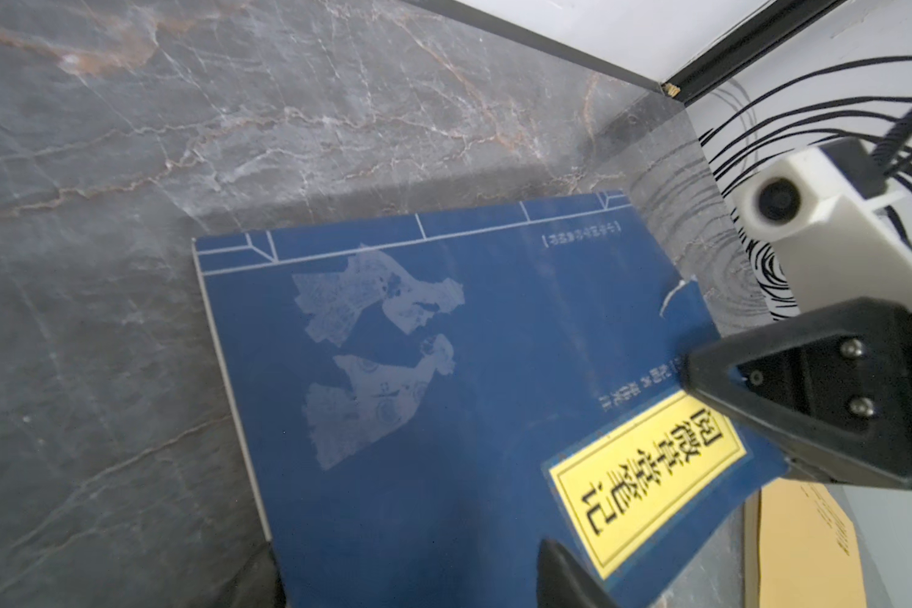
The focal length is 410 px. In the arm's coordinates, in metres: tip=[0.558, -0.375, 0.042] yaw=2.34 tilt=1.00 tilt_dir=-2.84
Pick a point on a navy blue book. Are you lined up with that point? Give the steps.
Navy blue book: at (404, 428)
Going straight down, the gripper lands at: (399, 552)
Error right in the picture ≈ 0.002 m
Error up in the picture ≈ 0.029 m
Picture right, in the arm's axes = (cos(yaw), sin(yaw)) = (cos(2.34), sin(2.34)) = (-0.696, 0.718)
Picture up, in the arm's axes = (-sin(yaw), cos(yaw)) = (-0.718, -0.696)
Move = error right * picture right + error up * picture up = 0.002 * (-0.696, 0.718) + 0.029 * (-0.718, -0.696) = (-0.022, -0.019) m
Target = tip + move = (0.558, -0.375) + (-0.022, -0.019) = (0.536, -0.394) m
Distance to move = sqrt((-0.022)^2 + (-0.019)^2) = 0.029 m
Lined up (within 0.02 m)? 0.029 >= 0.02, so no
